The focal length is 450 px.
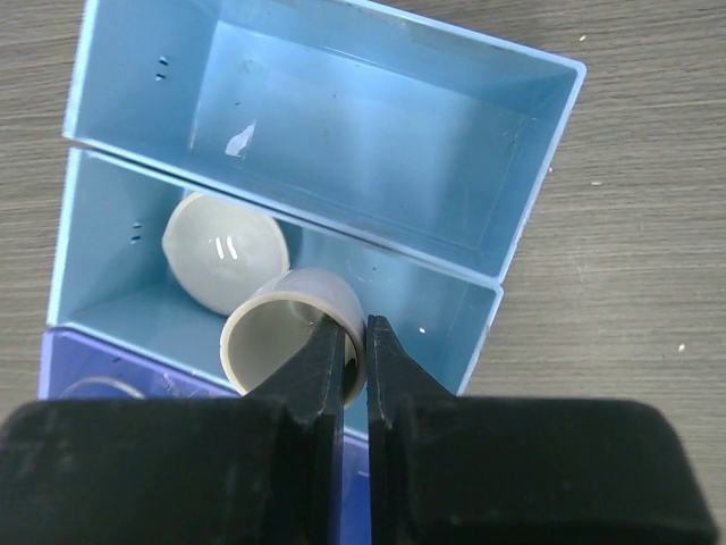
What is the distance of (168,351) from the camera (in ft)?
0.605

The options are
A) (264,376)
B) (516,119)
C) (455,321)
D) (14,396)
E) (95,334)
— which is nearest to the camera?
(264,376)

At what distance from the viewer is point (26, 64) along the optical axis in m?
0.242

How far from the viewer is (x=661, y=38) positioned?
7.49 inches

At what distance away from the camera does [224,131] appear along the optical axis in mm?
227

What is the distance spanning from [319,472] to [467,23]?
204 mm

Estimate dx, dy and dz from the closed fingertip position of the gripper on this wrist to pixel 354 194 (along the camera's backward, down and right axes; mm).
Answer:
(-73, -57, -2)

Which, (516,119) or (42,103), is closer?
(516,119)

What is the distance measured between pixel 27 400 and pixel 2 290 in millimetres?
74

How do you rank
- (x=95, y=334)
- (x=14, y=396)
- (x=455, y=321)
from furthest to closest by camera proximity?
(x=14, y=396) → (x=455, y=321) → (x=95, y=334)

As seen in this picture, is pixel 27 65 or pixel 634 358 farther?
pixel 27 65

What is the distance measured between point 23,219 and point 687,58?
35.7 centimetres

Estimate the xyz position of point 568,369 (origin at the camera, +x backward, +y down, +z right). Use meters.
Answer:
(-0.225, 0.050, 0.104)

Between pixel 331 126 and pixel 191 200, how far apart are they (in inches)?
3.01

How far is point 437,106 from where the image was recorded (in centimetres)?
20.9

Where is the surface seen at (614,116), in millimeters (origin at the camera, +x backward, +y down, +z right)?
(-199, -70, 113)

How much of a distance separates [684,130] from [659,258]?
5.8 centimetres

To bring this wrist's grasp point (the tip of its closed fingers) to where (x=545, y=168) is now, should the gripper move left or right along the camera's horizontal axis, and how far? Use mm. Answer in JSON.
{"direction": "right", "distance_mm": 60}

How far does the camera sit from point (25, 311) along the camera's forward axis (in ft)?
0.904

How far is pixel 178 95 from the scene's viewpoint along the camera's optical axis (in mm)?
208

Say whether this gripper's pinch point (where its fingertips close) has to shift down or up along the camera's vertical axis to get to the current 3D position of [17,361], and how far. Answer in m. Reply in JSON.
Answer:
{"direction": "down", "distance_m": 0.040}

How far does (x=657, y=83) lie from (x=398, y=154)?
0.386ft

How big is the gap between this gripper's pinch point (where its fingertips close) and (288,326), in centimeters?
2.4

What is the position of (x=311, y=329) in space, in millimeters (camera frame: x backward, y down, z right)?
(-160, 21, -19)

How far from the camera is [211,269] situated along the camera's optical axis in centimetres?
21.9

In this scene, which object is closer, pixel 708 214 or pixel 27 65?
pixel 708 214

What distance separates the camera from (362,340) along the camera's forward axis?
13.1cm
